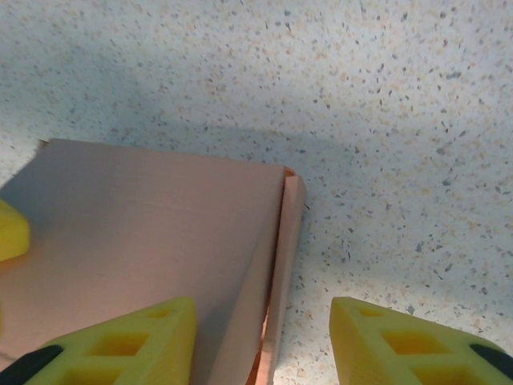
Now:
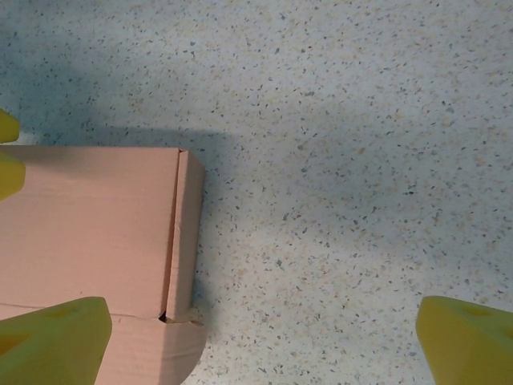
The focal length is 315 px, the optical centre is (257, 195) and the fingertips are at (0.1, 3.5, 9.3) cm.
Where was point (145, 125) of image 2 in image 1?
[228, 119]
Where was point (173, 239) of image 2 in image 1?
[274, 270]
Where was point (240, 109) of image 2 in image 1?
[353, 97]
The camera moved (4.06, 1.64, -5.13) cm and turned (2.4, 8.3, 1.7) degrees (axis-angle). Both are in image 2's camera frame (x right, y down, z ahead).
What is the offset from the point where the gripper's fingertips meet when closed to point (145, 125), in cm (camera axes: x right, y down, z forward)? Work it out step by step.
In image 1: (228, 119)
Lens distortion: small
With the camera's turn undone = (228, 119) rotated by (-2.4, -8.3, -1.7) degrees = (179, 133)
Disparity in x = 179 - 145 = 34 px
Pixels from centre = 179 - 257 = -78 px
Depth = (focal length * move right - pixels from centre * move ahead) / disparity = (315 * 4.06 - (-78) * (-5.13)) / 34 = (1278.9 - 400.14) / 34 = 878.76 / 34 = 25.8 cm
Right of the camera = (x - centre x) * depth / focal length = (145 - 257) * 25.8 / 315 = -9.2 cm
Down from the camera = (y - centre y) * depth / focal length = (125 - 195) * 25.8 / 315 = -5.7 cm
From the fingertips = (right, down, depth) - fingertips = (-9.2, -5.7, 25.8) - (0.1, 3.5, 9.3) = (-9.3, -9.2, 16.5) cm
Between the fingers? no
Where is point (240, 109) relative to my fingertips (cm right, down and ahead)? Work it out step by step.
In image 1: (353, 97)
Lens distortion: small
With the camera's turn undone = (353, 97) rotated by (-2.4, -8.3, -1.7) degrees = (301, 112)
Disparity in x = 301 - 240 = 61 px
Pixels from centre = 301 - 257 = 44 px
Depth = (focal length * move right - pixels from centre * move ahead) / disparity = (315 * 4.06 - 44 * (-5.13)) / 61 = (1278.9 - (-225.72)) / 61 = 1504.62 / 61 = 24.7 cm
Right of the camera = (x - centre x) * depth / focal length = (240 - 257) * 24.7 / 315 = -1.3 cm
Down from the camera = (y - centre y) * depth / focal length = (109 - 195) * 24.7 / 315 = -6.7 cm
From the fingertips = (right, down, depth) - fingertips = (-1.3, -6.7, 24.7) - (0.1, 3.5, 9.3) = (-1.4, -10.2, 15.4) cm
Between the fingers? no
